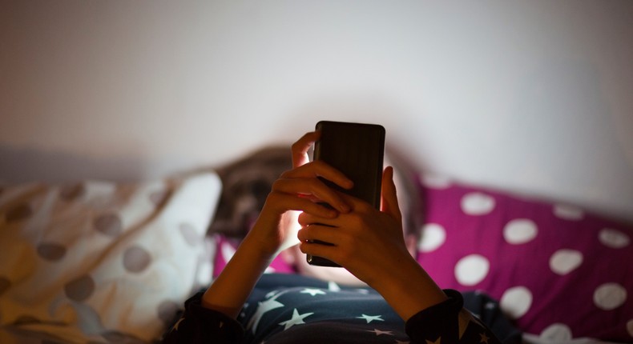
What's the distance to the smartphone from the camera position? Tell me briefly.
Answer: From the viewpoint of this photo, the smartphone is 0.89 meters away.
What is the distance between the camera and point <584, 237>? Tell me briefly.
Answer: The range from the camera to point <584, 237> is 1.28 meters.
Which is more close to camera, point <236, 271> or point <2, 250>? Tell me briefly.
Answer: Comparing how far point <236, 271> and point <2, 250> are from the camera, the nearer is point <236, 271>.
Say the depth of point <570, 269>. Tell me briefly.
Answer: Point <570, 269> has a depth from the camera of 1.25 meters.
How far are point <584, 237> and the smartphone at <351, 162> from each other? Tell me briefly.
Answer: distance from point <584, 237> to the smartphone at <351, 162> is roughly 0.54 meters
